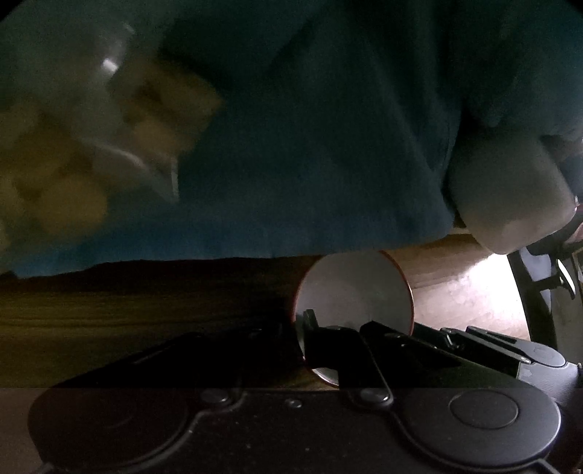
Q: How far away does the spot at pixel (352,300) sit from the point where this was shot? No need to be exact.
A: approximately 17 cm
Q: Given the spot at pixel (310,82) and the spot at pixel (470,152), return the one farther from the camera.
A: the spot at pixel (470,152)
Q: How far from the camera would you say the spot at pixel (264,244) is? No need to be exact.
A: approximately 12 cm
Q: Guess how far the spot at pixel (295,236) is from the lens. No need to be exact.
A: approximately 12 cm
